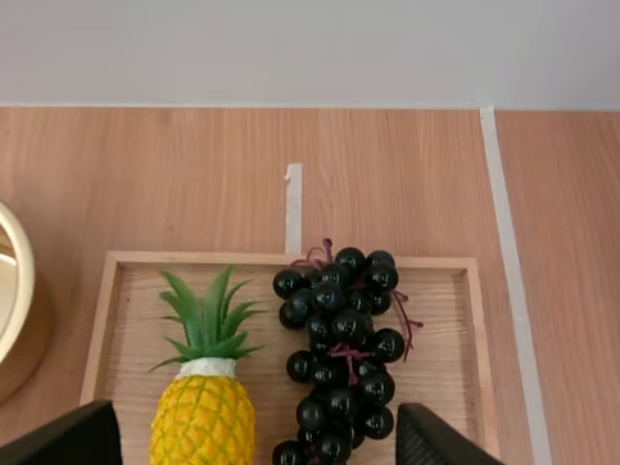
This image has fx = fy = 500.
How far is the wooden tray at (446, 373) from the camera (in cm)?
32.3
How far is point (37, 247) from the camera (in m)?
0.377
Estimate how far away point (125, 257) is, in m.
0.348
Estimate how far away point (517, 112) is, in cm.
42.3
